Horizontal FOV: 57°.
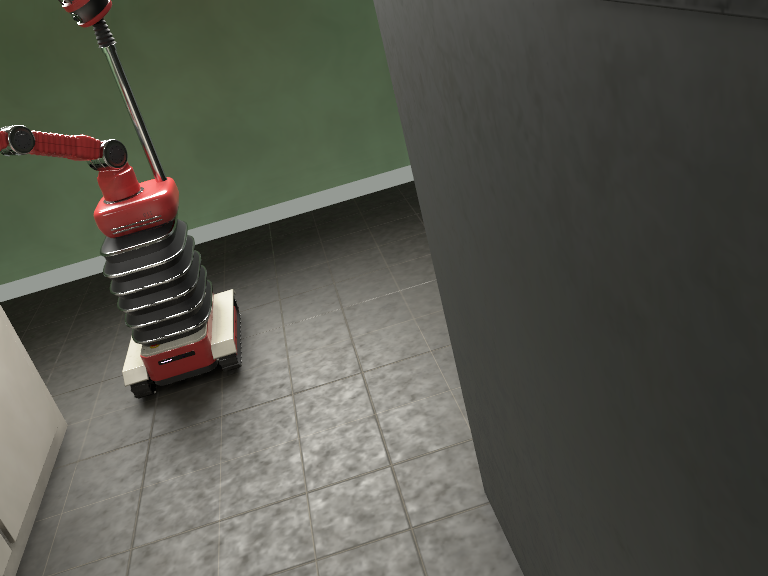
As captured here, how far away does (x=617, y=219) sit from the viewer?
643 mm

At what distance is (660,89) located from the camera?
0.506 m

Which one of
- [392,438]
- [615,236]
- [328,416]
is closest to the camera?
[615,236]

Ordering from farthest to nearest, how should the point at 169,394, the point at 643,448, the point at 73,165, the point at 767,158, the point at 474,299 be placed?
1. the point at 73,165
2. the point at 169,394
3. the point at 474,299
4. the point at 643,448
5. the point at 767,158

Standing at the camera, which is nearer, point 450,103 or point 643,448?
point 643,448

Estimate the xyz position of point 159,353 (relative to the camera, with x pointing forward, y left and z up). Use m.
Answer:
(3.054, 0.968, -0.282)

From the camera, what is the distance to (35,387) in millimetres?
2871

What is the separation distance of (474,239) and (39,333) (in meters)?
3.541

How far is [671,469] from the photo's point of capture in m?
0.694

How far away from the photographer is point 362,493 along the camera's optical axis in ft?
7.596

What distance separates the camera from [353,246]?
13.455 ft

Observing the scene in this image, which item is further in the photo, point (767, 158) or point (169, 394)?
point (169, 394)

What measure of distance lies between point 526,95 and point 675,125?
298mm

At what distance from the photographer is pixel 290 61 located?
469.7cm

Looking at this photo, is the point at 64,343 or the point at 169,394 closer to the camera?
the point at 169,394

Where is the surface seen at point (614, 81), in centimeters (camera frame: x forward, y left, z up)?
(57.0, -18.6, 16.6)

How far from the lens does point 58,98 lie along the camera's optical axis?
4.521 m

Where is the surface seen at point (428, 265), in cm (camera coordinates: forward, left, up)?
(366.0, -23.0, 11.6)

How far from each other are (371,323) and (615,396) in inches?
98.66

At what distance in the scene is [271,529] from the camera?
226.9 cm

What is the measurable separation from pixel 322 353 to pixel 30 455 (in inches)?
47.57

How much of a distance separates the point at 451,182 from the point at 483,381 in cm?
51.8

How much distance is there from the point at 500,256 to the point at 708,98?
65.9cm
